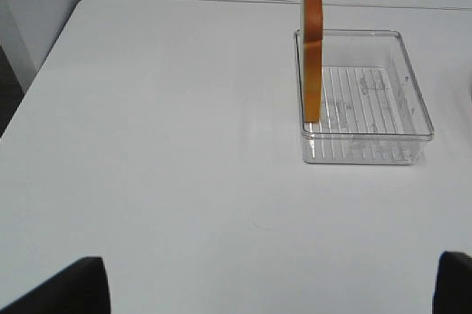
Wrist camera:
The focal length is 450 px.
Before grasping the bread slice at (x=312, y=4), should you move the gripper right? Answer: yes
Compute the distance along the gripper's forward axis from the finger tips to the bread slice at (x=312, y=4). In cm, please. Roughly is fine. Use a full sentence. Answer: Depth-wise, along the approach, the bread slice at (x=312, y=4) lies in front of the fingers by 38 centimeters.
